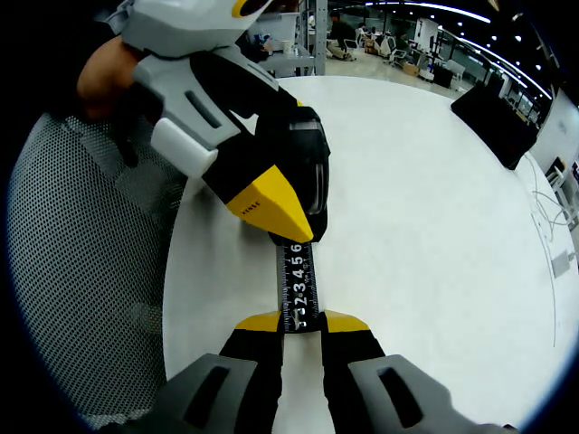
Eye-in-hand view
The black tape measure @ (298, 282) lies at roughly 13 cm from the camera.
The distance from the camera to the point at (181, 330) is 12 cm.
A straight line from the point at (277, 193) to the point at (179, 365) would be 16 cm long.
